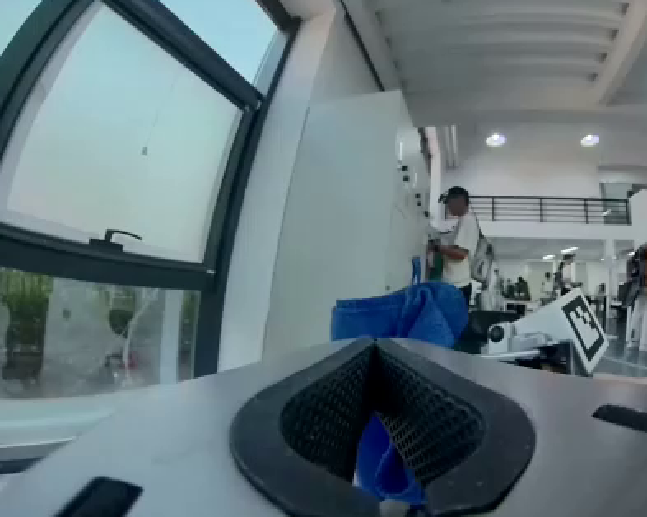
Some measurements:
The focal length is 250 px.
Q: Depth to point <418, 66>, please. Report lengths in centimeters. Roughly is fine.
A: 164 centimeters, roughly.
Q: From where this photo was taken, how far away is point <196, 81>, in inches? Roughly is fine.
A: About 34 inches.
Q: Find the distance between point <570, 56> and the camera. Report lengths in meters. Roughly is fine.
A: It's roughly 0.93 meters from the lens.
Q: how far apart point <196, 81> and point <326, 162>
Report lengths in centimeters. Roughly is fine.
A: About 67 centimeters, straight-line.
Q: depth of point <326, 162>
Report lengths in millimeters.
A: The camera is 907 millimeters from point <326, 162>.
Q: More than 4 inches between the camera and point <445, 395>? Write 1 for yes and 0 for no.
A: 0
